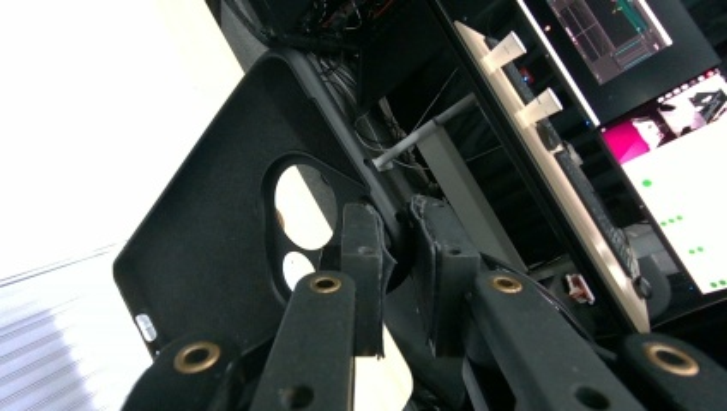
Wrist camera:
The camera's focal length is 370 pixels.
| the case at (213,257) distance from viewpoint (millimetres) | 149 |
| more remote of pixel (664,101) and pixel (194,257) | pixel (664,101) |
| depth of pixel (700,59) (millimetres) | 1100 |
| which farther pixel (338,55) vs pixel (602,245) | pixel (338,55) |
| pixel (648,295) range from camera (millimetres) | 1066 |
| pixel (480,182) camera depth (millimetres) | 1851 |
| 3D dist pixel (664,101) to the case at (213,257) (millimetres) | 1461 |
